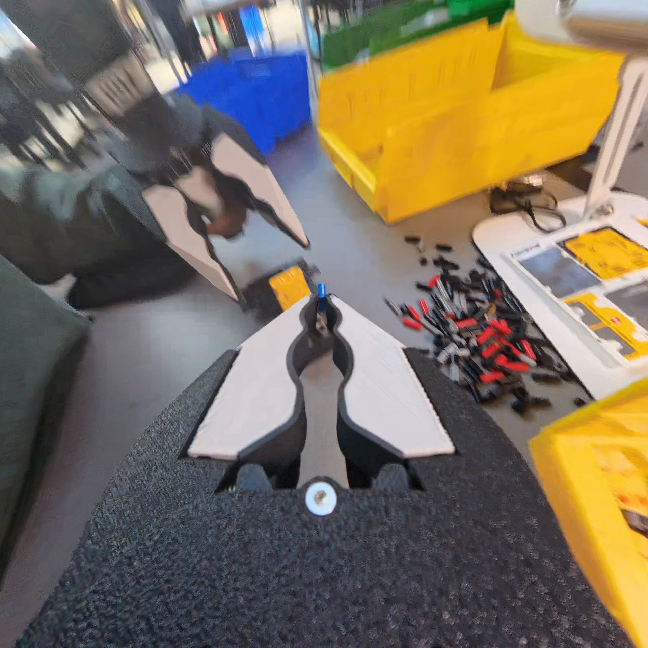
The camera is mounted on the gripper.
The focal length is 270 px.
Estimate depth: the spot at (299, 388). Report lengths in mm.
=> 81
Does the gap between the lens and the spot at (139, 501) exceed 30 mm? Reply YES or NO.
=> YES
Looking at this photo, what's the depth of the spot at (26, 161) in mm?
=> 2651
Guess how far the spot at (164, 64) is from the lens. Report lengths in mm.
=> 3454
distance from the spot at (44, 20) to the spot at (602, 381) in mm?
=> 373
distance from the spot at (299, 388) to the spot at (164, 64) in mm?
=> 5142
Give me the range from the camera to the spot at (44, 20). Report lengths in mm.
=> 129
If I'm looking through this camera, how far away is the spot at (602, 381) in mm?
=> 184
